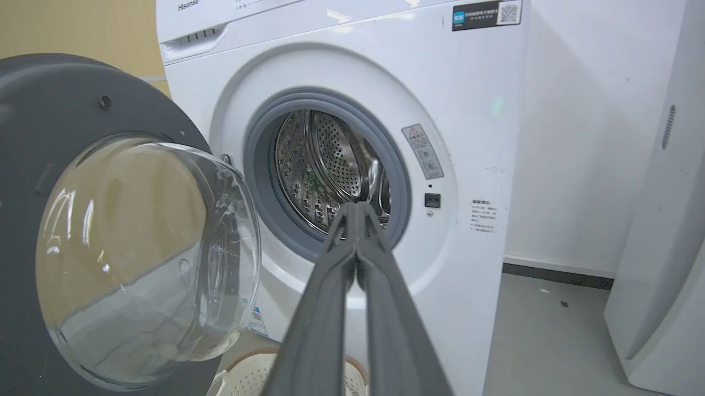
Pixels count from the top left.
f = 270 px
Has the spot at pixel (568, 40) got more than 100 cm of space between it and the camera? Answer in JSON.
Answer:
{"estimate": false}
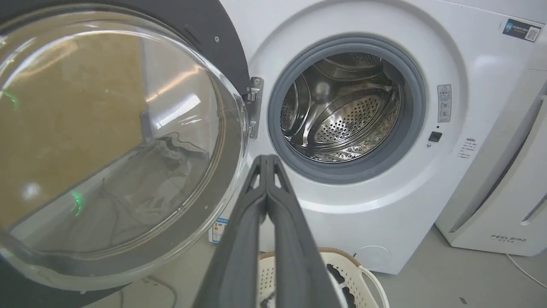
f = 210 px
Has the spot at pixel (434, 146) got more than 20 cm of space between it and the camera? Answer in JSON.
Answer:
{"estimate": true}
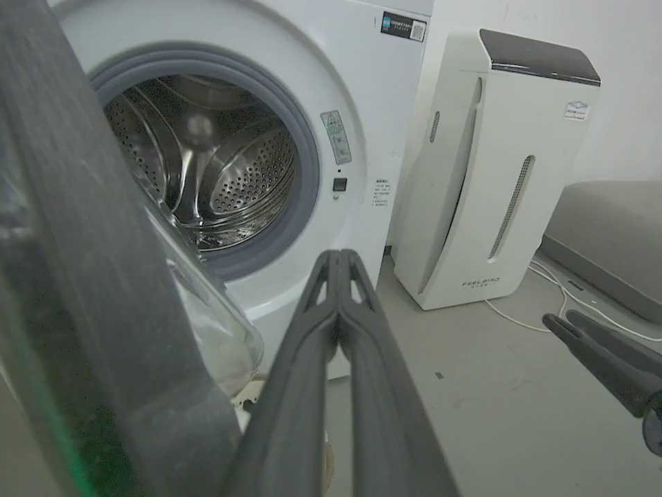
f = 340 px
Has the spot at pixel (472, 54) got more than 30 cm of space between it and the camera? Answer in JSON.
Answer:
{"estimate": true}
